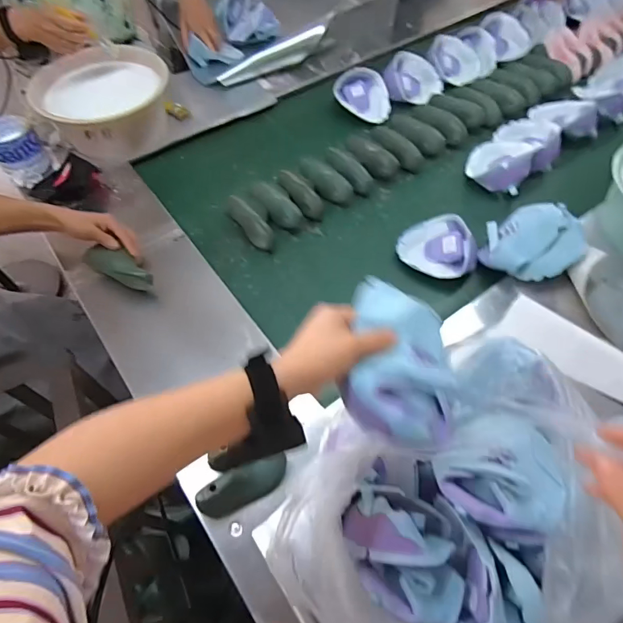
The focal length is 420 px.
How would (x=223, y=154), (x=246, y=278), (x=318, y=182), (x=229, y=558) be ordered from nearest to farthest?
(x=229, y=558)
(x=246, y=278)
(x=318, y=182)
(x=223, y=154)

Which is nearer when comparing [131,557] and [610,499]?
[610,499]

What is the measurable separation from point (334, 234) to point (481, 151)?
45.1 cm

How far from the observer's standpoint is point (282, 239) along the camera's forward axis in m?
0.920

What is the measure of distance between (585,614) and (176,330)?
27.22 inches

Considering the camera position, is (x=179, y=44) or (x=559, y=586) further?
(x=179, y=44)

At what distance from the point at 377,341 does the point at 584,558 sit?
343 millimetres

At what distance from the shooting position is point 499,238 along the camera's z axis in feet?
2.766

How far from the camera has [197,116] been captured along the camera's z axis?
45.31 inches

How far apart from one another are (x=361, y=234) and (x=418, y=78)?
581 millimetres

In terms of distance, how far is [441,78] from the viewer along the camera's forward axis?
47.98 inches

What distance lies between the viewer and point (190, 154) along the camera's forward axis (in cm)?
110.7

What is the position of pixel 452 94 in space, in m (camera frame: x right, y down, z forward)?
(0.388, -0.596, 1.178)

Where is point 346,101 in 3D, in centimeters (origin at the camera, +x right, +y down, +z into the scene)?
(9.5, -56.3, 115.2)

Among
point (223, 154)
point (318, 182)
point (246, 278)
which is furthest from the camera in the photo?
point (223, 154)

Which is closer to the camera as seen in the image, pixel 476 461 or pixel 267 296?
pixel 476 461

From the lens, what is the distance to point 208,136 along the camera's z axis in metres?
1.155

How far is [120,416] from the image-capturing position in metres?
0.294

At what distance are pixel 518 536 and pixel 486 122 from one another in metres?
1.000

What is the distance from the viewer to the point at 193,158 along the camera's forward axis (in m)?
1.092

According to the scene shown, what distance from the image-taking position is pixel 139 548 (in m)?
0.957

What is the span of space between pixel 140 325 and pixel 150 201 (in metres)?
0.350

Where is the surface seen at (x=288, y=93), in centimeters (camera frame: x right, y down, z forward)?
(-6.4, -61.6, 121.4)
